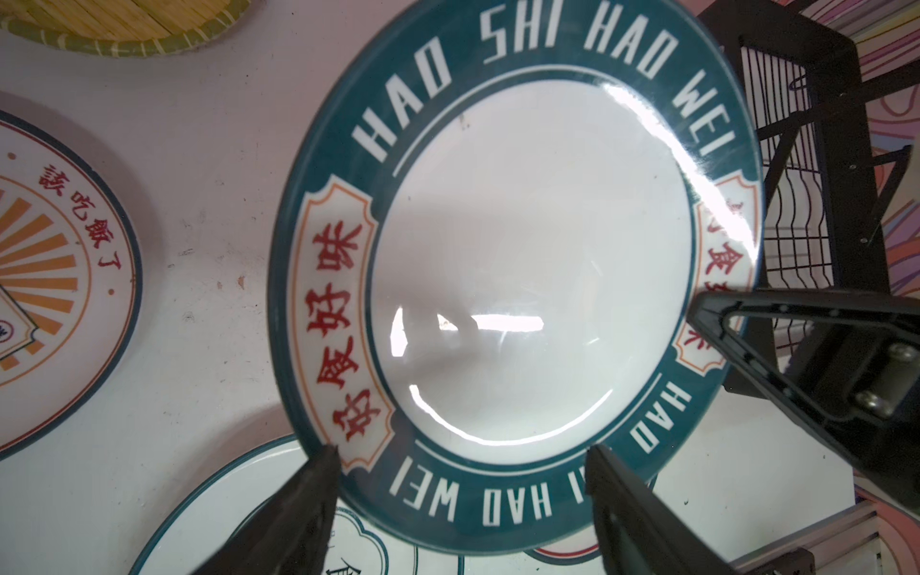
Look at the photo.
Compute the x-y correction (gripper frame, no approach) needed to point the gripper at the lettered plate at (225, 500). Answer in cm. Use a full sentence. The in-plane displacement from the gripper axis to the lettered plate at (225, 500) amounts to 14 centimeters to the left and 11 centimeters down.
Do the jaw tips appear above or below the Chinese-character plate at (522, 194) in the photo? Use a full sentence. The jaw tips appear below the Chinese-character plate at (522, 194) in the photo.
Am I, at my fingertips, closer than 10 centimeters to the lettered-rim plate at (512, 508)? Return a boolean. true
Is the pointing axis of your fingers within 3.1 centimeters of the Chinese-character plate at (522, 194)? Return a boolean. false
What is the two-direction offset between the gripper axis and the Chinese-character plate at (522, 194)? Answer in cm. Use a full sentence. The sideways and vertical offset from the gripper's axis to the Chinese-character plate at (522, 194) is 2 centimeters to the right and 6 centimeters up.
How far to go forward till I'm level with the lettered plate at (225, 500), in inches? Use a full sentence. The gripper's remaining advance to be level with the lettered plate at (225, 500) is 2 inches.
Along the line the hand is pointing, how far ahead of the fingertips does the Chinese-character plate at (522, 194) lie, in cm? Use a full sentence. The axial distance from the jaws to the Chinese-character plate at (522, 194) is 5 centimeters.
